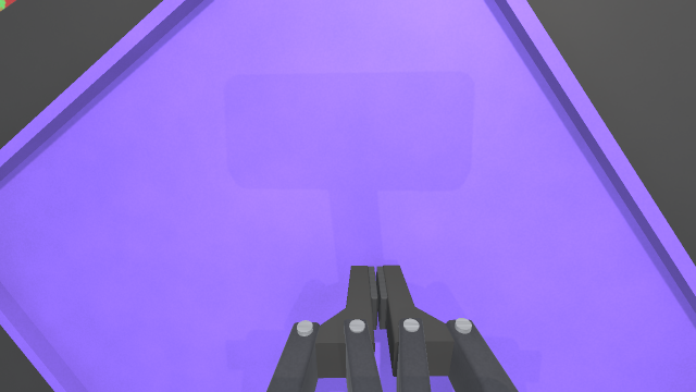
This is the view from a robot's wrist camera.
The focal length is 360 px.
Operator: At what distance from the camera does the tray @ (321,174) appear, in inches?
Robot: Approximately 5.5 inches.
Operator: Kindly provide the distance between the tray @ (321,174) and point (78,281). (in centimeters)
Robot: Straight line: 11.9 centimeters.
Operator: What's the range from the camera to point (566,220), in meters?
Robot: Point (566,220) sits about 0.132 meters away.
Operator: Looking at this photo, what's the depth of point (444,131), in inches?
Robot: Point (444,131) sits about 5.2 inches away.
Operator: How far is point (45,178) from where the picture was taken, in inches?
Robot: Somewhere near 6.0 inches.
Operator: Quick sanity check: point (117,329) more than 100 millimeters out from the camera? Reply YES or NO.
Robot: YES.
